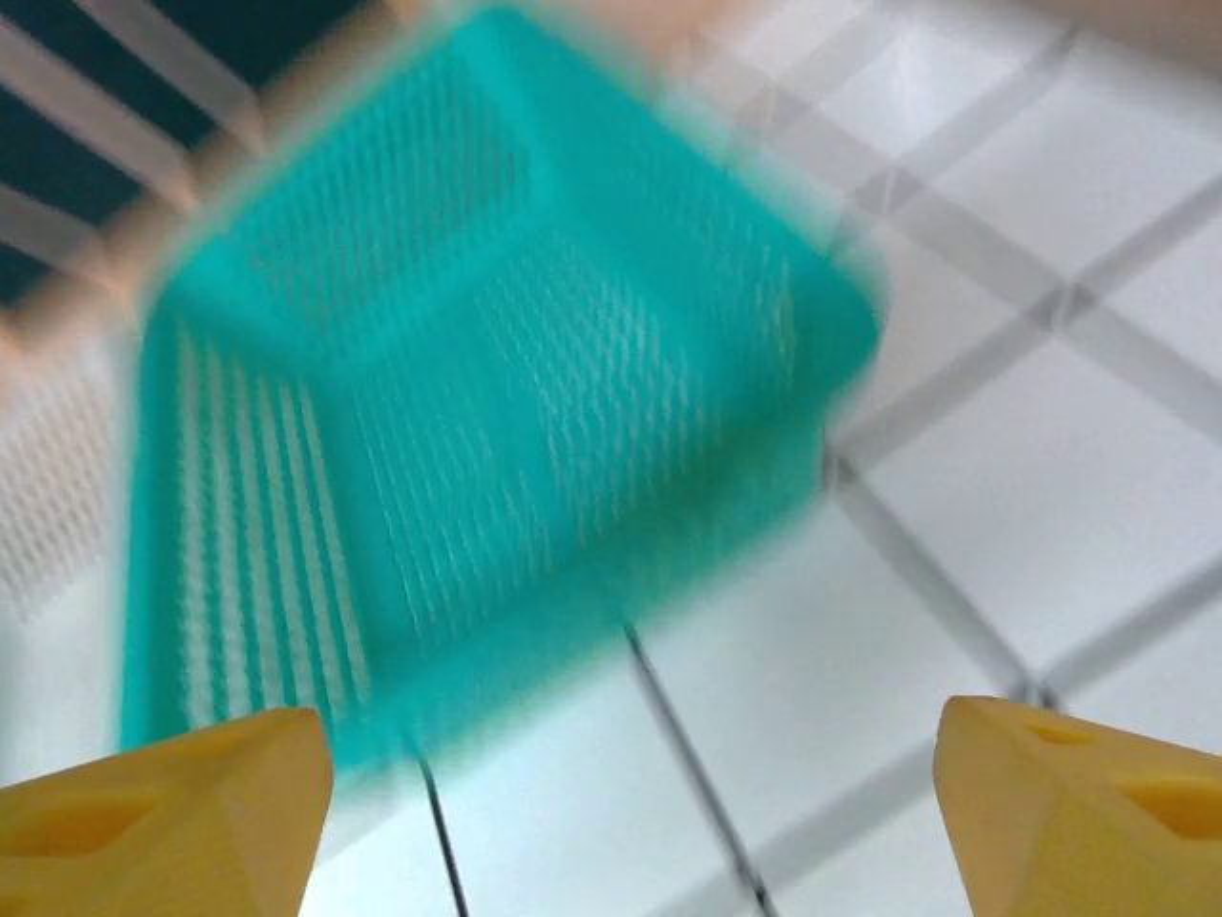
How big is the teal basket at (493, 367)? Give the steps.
True span ≈ 25.8 cm
Edges: (125, 691), (722, 170)
Span in the image = √((722 - 125)² + (691 - 170)²) = 792 px
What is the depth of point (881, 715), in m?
0.23
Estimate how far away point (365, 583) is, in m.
0.36
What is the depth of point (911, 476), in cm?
26.7
